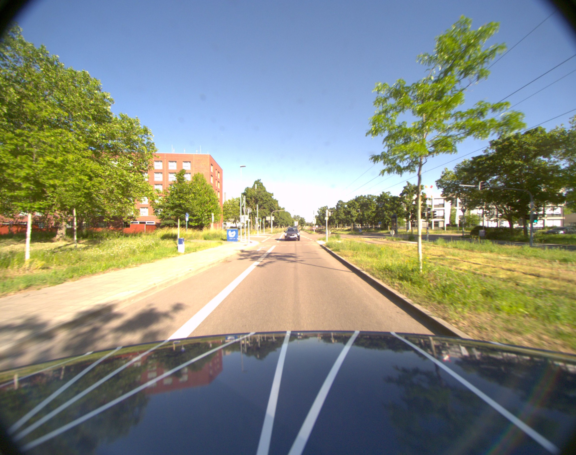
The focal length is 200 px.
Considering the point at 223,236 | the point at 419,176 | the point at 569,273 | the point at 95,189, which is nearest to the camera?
the point at 419,176

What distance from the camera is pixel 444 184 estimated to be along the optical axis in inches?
1254

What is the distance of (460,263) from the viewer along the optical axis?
313 inches

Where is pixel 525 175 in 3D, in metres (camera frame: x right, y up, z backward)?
(29.12, 6.63, -24.87)

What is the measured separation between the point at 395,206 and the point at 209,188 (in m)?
43.4

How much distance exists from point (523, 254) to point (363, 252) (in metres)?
8.00

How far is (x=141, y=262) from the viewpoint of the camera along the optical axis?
8912 mm

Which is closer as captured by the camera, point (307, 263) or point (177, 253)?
point (307, 263)

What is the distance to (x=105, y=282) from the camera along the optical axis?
606cm

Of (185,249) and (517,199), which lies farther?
(517,199)

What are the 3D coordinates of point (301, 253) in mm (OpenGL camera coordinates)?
(754, -1433, -12314)

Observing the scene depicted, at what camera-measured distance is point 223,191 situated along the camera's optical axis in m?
67.1

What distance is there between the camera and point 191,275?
728cm

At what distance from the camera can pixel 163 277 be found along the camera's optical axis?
6.81 m

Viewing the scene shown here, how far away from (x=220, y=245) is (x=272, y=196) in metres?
30.4

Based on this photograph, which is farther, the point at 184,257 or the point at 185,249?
the point at 185,249

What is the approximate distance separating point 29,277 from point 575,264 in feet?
63.5

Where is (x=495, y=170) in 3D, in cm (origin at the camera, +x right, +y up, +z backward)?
(2630, 752, -2577)

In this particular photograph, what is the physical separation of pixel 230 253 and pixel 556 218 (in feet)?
321

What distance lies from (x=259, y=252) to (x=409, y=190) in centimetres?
4325

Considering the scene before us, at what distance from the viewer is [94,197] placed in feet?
48.1

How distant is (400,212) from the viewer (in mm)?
49440

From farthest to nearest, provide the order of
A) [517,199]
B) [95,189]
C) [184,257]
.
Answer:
[517,199] → [95,189] → [184,257]
